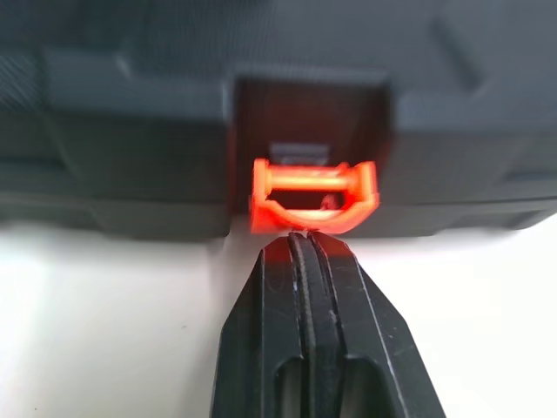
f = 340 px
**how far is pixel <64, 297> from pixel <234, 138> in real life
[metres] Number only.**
0.070

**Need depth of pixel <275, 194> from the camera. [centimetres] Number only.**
8.0

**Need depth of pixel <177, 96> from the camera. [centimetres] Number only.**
6.3

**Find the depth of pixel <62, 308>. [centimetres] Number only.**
9.4

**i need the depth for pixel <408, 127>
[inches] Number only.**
2.7

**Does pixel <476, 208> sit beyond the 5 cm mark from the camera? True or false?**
True.

